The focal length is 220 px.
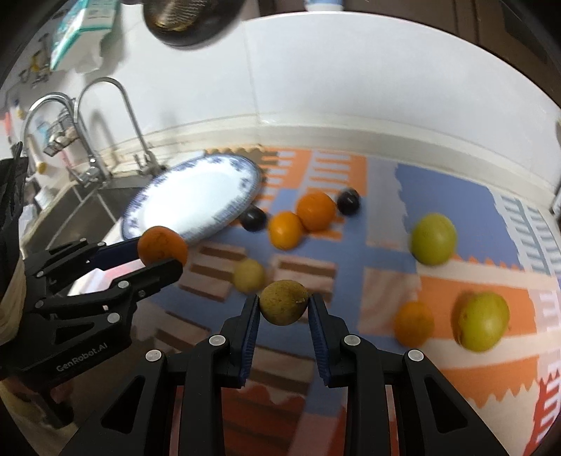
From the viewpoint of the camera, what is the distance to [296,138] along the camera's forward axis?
0.34 meters

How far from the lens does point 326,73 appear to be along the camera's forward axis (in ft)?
0.83

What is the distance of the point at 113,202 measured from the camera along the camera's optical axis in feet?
1.53

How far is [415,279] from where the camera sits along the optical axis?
0.17 m

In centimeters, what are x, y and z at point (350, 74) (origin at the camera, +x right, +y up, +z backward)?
(10.0, 25.4, -24.5)

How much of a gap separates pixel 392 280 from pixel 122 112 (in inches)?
26.71

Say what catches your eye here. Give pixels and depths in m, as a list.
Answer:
- mat (385, 217): 0.223 m
- small yellow fruit (249, 275): 0.168 m
- small brownish-yellow fruit (284, 306): 0.106 m
- small orange (413, 322): 0.122 m

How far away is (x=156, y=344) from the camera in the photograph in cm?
15.1

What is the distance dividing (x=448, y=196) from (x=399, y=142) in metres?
0.12

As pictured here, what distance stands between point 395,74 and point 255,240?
1.040 ft

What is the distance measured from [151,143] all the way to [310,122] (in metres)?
0.39

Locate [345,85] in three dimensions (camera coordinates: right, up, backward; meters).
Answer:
(0.096, 0.241, -0.262)

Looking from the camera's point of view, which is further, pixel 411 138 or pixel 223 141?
pixel 223 141

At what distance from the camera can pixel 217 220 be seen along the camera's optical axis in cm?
22.9

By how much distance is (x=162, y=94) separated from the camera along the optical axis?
0.33 meters

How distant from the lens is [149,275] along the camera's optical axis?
0.12 m

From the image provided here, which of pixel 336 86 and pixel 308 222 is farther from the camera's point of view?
pixel 336 86

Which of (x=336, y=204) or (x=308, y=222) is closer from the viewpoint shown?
(x=308, y=222)
